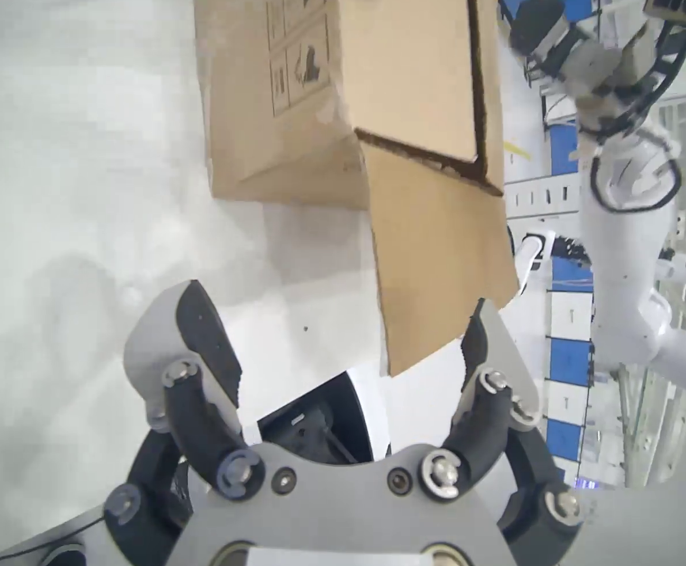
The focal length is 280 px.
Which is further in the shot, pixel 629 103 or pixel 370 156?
pixel 629 103

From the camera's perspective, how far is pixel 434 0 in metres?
0.186

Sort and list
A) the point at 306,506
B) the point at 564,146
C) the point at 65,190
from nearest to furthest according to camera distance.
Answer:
the point at 306,506 → the point at 65,190 → the point at 564,146

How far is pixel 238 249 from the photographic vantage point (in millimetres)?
259

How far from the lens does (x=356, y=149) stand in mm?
142

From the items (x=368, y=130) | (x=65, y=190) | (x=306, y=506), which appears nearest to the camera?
(x=306, y=506)

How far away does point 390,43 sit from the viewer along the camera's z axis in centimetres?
14.9

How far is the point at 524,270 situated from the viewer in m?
2.056

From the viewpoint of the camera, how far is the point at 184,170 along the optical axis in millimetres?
222

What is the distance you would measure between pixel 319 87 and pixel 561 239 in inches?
97.71

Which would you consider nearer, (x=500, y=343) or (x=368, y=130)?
(x=500, y=343)

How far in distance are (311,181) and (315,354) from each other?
21.0 cm

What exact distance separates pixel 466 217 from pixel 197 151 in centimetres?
23.8

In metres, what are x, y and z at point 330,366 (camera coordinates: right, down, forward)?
(-0.015, 0.110, 0.359)

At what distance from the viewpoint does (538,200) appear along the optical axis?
2590mm

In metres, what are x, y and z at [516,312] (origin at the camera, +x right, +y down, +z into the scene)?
(2.440, 0.422, 3.822)

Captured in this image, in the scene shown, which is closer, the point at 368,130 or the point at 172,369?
the point at 172,369

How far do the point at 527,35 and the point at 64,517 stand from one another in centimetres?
55.6

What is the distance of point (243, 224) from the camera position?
0.858 feet

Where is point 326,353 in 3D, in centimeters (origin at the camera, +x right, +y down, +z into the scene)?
(-2.1, 9.1, 35.3)

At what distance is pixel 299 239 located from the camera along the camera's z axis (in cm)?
31.3

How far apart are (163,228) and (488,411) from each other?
24.2cm

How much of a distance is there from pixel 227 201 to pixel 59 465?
231 millimetres
